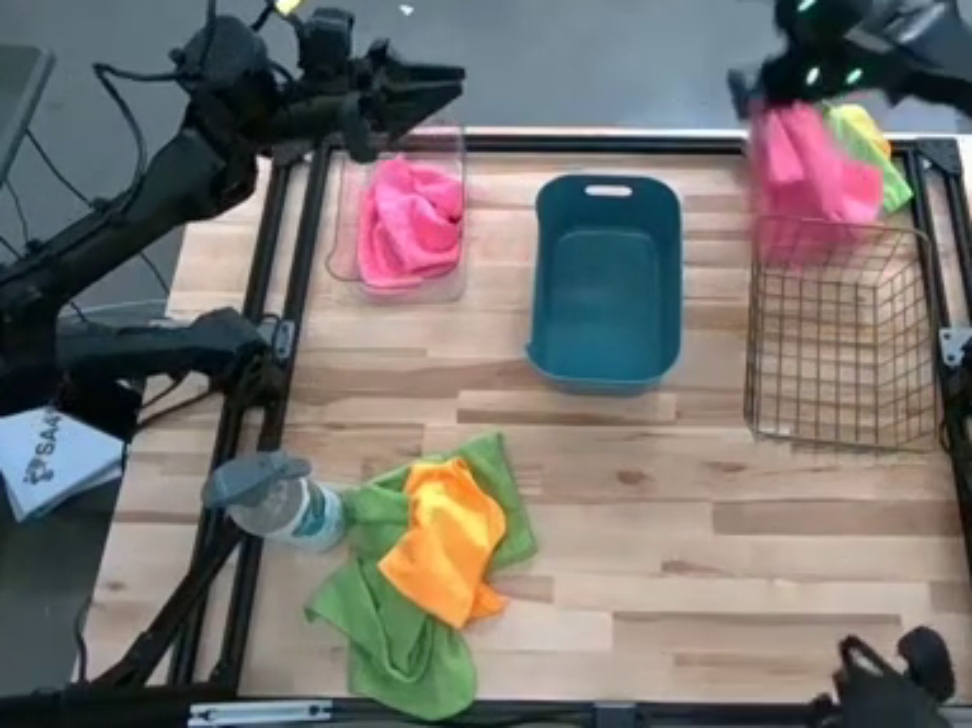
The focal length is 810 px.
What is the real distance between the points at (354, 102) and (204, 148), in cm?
16.2
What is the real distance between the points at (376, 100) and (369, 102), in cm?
0.8
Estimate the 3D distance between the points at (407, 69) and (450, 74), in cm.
4.1
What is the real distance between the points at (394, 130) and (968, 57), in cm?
50.5
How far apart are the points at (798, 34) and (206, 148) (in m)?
0.576
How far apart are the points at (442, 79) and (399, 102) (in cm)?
6.2
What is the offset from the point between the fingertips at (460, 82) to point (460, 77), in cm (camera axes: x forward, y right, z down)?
1.6, -0.3, -0.9
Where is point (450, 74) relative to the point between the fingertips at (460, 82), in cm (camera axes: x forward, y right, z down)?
1.4, -1.2, -1.1
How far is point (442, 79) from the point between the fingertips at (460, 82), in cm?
2.7
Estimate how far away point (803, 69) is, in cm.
83.3
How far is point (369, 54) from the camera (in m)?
0.786
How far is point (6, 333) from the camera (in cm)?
69.8
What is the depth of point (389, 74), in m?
0.773
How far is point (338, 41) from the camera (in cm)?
70.0
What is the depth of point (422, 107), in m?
0.730
